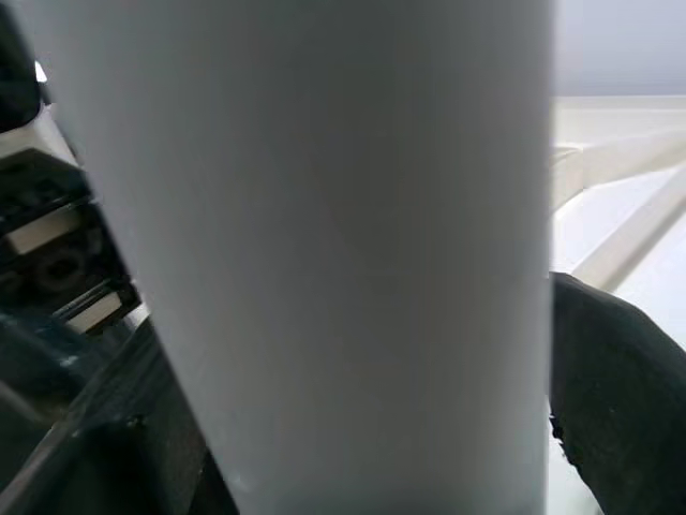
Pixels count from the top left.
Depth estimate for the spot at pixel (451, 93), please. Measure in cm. 6 cm
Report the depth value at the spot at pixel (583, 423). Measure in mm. 69 mm
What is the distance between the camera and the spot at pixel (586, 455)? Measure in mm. 69 mm
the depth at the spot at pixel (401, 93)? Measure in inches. 2 in
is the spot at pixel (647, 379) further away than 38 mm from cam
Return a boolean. true
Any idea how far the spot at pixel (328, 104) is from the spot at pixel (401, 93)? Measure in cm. 1 cm
